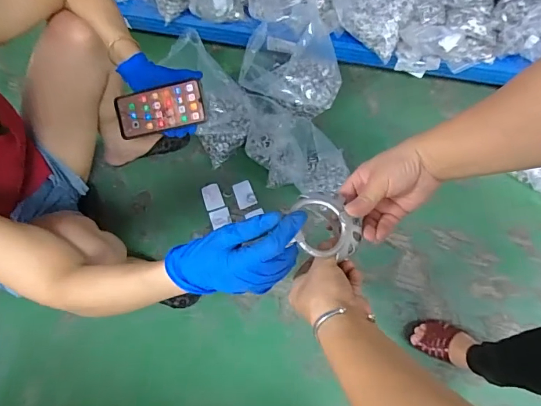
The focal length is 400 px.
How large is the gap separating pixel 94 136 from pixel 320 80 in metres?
0.632

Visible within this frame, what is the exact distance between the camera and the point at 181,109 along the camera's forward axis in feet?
2.350

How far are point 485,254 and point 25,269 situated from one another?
1.011 metres

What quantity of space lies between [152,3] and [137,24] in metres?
0.094

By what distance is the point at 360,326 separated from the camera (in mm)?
338

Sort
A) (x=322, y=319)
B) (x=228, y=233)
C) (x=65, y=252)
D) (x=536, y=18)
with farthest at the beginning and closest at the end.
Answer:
(x=536, y=18), (x=65, y=252), (x=228, y=233), (x=322, y=319)

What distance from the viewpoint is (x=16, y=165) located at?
0.745 m

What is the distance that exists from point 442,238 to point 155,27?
105.4cm

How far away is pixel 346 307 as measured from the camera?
0.357m

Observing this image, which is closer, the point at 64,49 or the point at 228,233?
the point at 228,233

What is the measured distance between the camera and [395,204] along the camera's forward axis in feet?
1.430

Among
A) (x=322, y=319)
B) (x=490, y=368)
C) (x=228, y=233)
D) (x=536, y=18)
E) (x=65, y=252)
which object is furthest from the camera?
(x=536, y=18)

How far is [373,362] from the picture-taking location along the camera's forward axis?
29.8 centimetres

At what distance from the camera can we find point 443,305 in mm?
1000

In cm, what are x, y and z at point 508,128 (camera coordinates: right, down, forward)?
(19.5, -6.1, 32.6)

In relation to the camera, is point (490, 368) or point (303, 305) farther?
point (490, 368)

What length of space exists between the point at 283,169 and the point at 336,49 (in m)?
0.377

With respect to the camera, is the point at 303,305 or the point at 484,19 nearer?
the point at 303,305

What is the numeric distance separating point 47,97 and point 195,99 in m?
0.431

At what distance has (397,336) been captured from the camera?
1.005 meters

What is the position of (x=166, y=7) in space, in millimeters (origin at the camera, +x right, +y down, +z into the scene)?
(-307, -578, 1177)

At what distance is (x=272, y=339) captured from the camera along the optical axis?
3.348 ft

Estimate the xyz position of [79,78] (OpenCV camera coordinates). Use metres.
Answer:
(-0.455, -0.297, 0.949)
